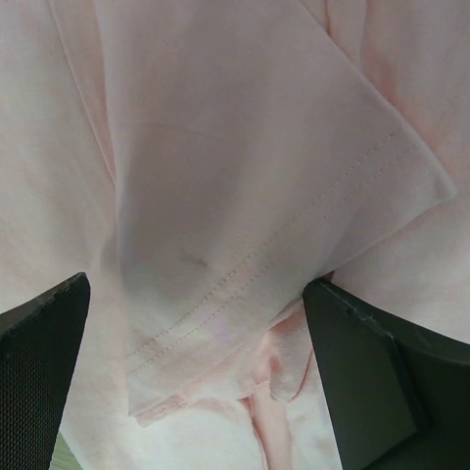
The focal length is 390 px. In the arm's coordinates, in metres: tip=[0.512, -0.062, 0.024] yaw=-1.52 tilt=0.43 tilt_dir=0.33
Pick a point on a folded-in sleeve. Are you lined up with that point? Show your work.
Folded-in sleeve: at (287, 246)
Where the gripper would land: (200, 284)
Error right in the picture ~ 0.031 m
Error up in the picture ~ 0.020 m
Picture right, in the arm's axes = (cos(yaw), sin(yaw)) = (cos(-1.52), sin(-1.52)) = (0.051, -0.999)
Picture up, in the arm's axes = (-sin(yaw), cos(yaw)) = (0.999, 0.051)
Move = error right * picture right + error up * picture up = 0.031 * (0.051, -0.999) + 0.020 * (0.999, 0.051) = (0.022, -0.030) m
New position = tip + move = (0.512, -0.062) + (0.022, -0.030) = (0.534, -0.092) m
Distance to move = sqrt(0.022**2 + (-0.030)**2) = 0.037 m
Lined up (within 0.02 m)? 0.037 >= 0.02, so no
